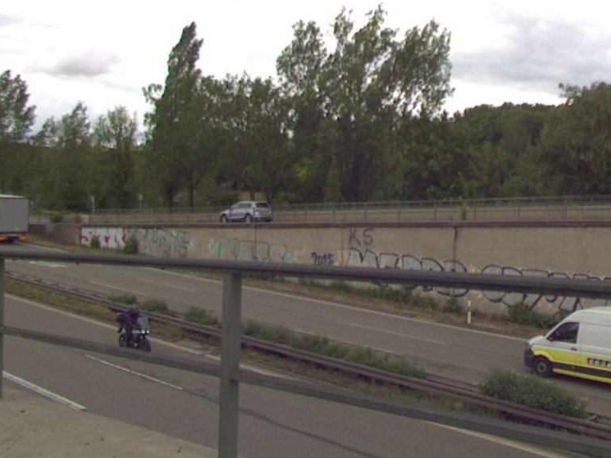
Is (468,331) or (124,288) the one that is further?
(124,288)

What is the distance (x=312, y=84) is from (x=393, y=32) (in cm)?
808

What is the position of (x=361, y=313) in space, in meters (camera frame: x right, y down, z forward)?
(2.94, 4.20, 41.14)

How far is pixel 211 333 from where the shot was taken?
1241 inches

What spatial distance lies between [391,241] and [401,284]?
2.33m

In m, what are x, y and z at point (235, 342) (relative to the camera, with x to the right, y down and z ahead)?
(-2.57, 4.09, 30.28)

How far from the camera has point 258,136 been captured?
2544 inches

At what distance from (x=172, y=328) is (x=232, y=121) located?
104 feet

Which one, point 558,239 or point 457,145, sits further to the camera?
point 457,145

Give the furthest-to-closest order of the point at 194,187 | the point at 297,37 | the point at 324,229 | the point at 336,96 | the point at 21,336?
the point at 194,187
the point at 297,37
the point at 336,96
the point at 324,229
the point at 21,336

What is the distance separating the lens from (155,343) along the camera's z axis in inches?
1269

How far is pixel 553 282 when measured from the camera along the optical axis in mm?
36603

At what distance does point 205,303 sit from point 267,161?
2255cm

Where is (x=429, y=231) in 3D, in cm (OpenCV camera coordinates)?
(658, 12, 4174)

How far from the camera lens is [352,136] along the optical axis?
224 feet

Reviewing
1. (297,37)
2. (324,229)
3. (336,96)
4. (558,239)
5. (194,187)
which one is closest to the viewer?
(558,239)

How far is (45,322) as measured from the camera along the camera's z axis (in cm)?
3639

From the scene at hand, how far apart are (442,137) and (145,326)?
2717 centimetres

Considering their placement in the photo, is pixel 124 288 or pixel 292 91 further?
pixel 292 91

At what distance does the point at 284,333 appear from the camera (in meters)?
28.9

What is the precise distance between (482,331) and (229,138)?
118 feet

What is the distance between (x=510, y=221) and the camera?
45.6 meters

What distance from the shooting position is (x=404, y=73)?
63540 mm
